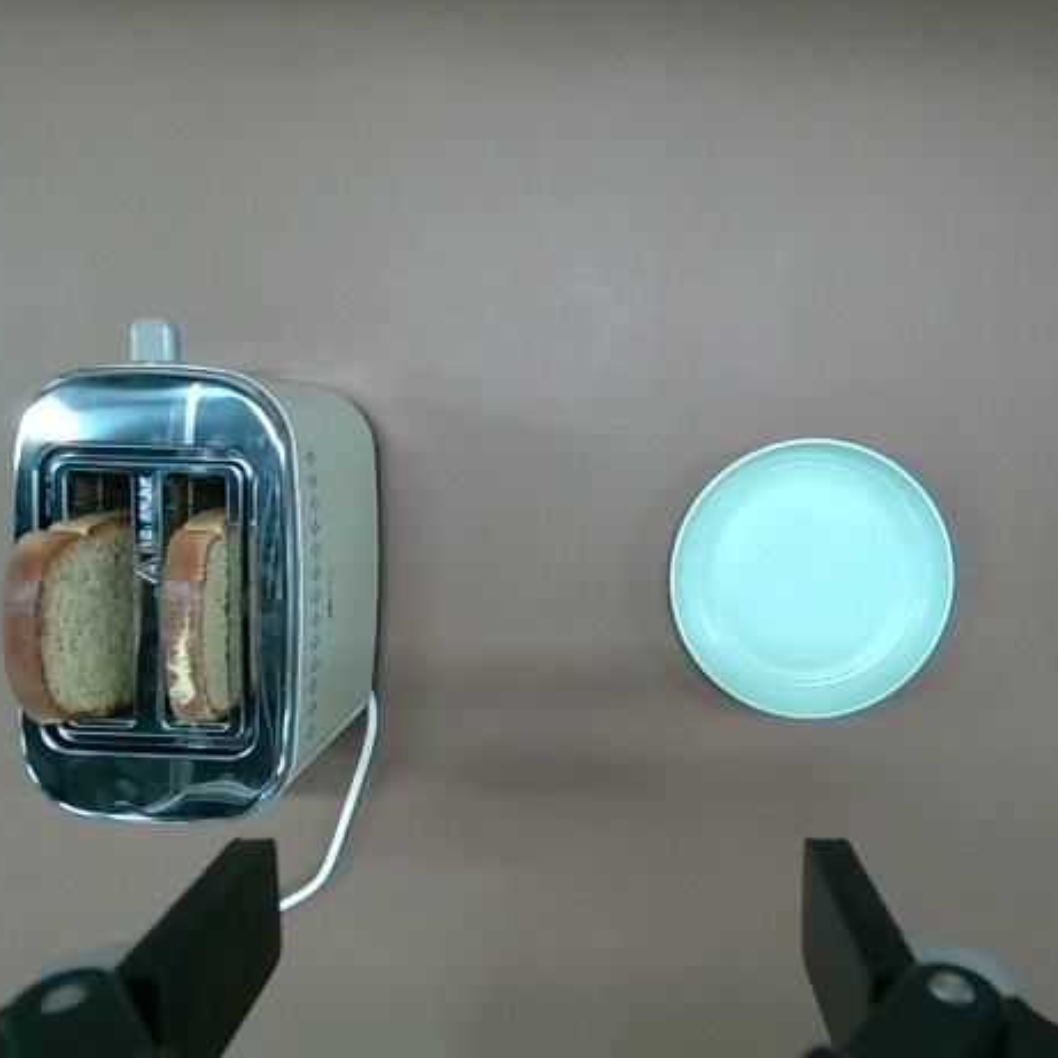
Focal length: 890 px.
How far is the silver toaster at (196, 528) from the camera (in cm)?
48.0
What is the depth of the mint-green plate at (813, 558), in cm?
62.8
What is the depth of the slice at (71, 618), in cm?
45.4
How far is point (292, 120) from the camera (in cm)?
62.5
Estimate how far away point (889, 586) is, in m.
0.64
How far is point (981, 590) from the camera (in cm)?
64.3
